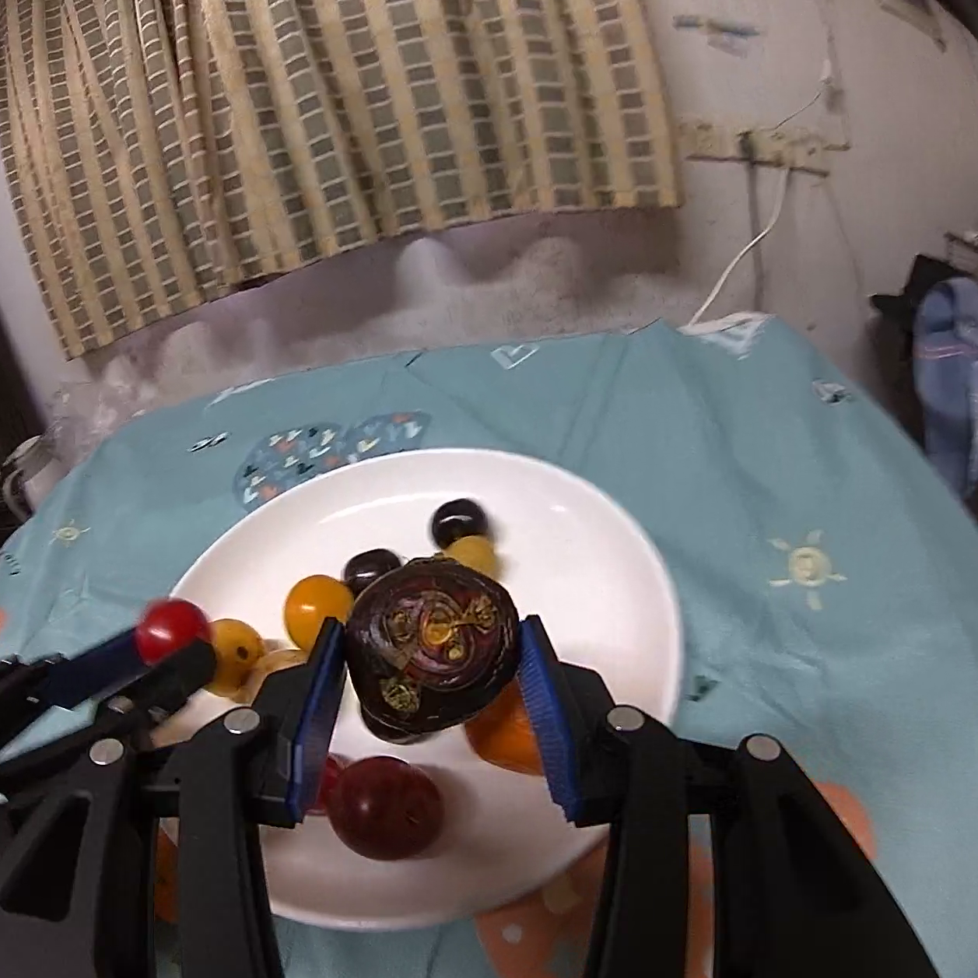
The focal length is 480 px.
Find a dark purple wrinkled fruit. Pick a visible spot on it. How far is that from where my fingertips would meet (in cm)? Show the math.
Where the fingertips would meet: pixel (438, 640), depth: about 12.9 cm
Dark purple wrinkled fruit: pixel (434, 650), depth: about 10.8 cm
Ahead = object depth - fingertip depth = 10.8 - 12.9 = -2.1 cm
Right of the fingertips: about -0.1 cm
Down from the fingertips: about -0.4 cm
Straight-line distance = sqrt(ahead^2 + right^2 + down^2) = sqrt((-2.1)^2 + (-0.1)^2 + (-0.4)^2) = 2.1 cm
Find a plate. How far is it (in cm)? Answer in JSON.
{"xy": [582, 545], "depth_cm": 22.6}
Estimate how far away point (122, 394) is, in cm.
109.9
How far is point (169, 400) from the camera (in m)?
1.12
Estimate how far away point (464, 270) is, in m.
0.85
